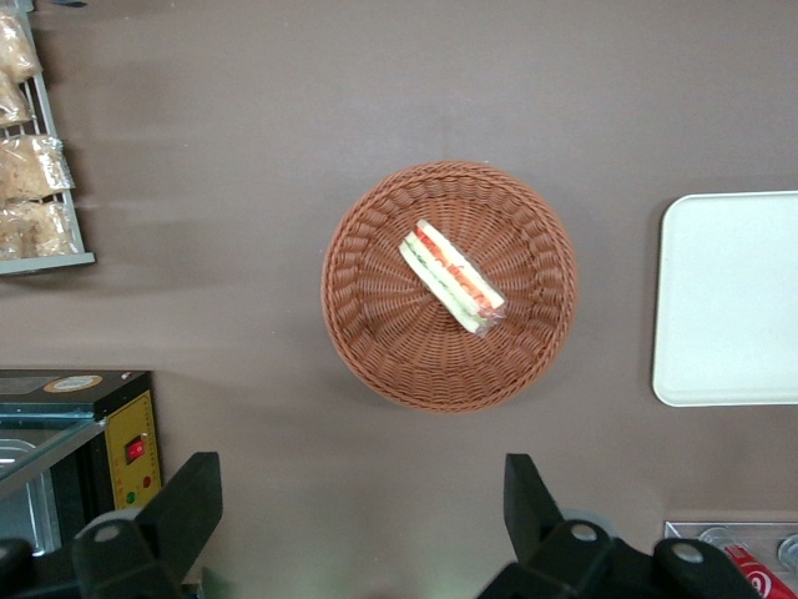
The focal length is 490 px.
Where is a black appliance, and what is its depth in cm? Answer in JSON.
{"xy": [75, 436], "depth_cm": 50.2}
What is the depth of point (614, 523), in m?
0.659
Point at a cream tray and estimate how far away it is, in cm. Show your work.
Position in the image: (731, 300)
Edges: (725, 194), (725, 406)
Span in the image = 406 - 194 = 212 px
Real span ≈ 26.8 cm
Depth = focal length * real span / span in the image = 490 * 26.8 / 212 = 61.9 cm
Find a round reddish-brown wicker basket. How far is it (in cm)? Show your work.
Position in the image: (362, 267)
Edges: (321, 287), (576, 287)
Span in the image = 576 - 321 = 255 px
Real span ≈ 29.2 cm
Depth = focal length * real span / span in the image = 490 * 29.2 / 255 = 56.1 cm
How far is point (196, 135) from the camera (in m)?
0.588
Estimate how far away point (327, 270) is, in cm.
55.9
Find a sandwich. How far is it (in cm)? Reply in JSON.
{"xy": [451, 278], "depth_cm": 51.0}
